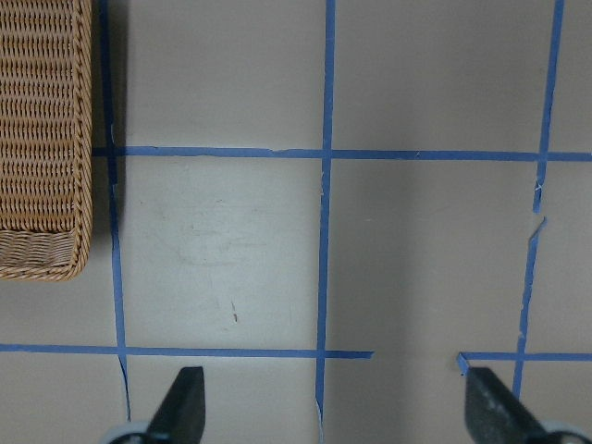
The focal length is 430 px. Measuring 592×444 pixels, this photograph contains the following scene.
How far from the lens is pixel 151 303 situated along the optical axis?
51.1 centimetres

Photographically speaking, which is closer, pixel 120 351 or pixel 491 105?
pixel 491 105

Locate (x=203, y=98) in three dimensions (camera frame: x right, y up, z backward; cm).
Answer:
(-10.7, 13.5, -47.0)

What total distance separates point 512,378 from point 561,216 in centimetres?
20.5

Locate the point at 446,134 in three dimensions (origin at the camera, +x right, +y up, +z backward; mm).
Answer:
(162, 96, -474)

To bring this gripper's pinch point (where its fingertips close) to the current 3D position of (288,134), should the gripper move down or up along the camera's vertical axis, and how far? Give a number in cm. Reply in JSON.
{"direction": "up", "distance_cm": 15.5}

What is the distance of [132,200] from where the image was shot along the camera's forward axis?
490 millimetres

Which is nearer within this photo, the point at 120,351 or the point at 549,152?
the point at 549,152

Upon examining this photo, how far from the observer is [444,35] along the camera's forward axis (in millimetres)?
456

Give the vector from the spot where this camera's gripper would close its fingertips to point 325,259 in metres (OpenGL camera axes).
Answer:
(0.017, 0.014, -0.339)

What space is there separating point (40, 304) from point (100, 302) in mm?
74

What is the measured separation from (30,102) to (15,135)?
0.134 ft

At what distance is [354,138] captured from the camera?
47.6 cm

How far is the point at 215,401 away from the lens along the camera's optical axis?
0.532 meters

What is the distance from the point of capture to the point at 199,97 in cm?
47.0

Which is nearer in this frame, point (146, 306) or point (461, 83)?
point (461, 83)

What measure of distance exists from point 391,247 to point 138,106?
326mm

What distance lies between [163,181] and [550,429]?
564 mm

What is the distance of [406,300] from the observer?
507 millimetres

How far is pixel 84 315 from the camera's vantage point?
0.515 metres

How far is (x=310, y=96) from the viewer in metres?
0.469

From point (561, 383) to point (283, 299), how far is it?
35.8 centimetres

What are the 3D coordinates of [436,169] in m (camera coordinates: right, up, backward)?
(0.153, 0.058, -0.481)

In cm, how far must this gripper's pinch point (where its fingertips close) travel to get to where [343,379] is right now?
39.1

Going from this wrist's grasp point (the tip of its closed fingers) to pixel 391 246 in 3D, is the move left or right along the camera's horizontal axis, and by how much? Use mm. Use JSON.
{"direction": "right", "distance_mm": 94}
